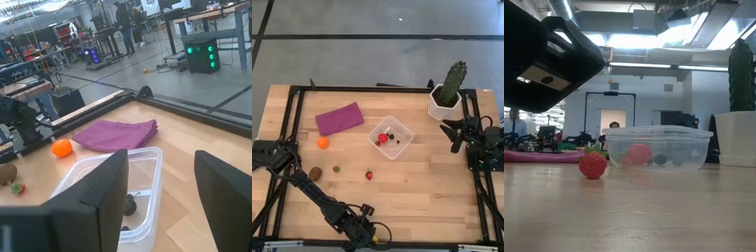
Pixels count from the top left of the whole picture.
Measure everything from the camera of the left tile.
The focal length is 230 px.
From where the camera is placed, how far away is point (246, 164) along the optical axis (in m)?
0.381

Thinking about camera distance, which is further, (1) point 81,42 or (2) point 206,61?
(1) point 81,42

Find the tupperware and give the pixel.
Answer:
[129,189]

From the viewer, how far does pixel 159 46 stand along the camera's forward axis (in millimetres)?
4672

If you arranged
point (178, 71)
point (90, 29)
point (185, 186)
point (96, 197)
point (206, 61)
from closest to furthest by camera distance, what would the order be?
point (96, 197)
point (185, 186)
point (206, 61)
point (178, 71)
point (90, 29)

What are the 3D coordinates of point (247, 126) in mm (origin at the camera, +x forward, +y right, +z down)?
(450, 252, 1)

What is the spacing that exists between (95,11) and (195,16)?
85.93 inches

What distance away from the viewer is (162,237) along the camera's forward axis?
31.5cm

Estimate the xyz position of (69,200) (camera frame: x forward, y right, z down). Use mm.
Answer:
(62, -15, 20)

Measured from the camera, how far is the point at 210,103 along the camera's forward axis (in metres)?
2.560

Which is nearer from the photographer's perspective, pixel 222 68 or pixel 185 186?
pixel 185 186

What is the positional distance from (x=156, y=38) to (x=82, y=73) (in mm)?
1690

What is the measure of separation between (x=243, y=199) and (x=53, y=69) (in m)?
4.845

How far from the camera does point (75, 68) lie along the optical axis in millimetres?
4723

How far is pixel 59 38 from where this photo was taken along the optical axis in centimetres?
447.1

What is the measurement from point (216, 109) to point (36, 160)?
2.148 meters

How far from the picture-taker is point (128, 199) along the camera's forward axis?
14.61 inches

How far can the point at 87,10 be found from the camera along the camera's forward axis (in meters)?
4.512
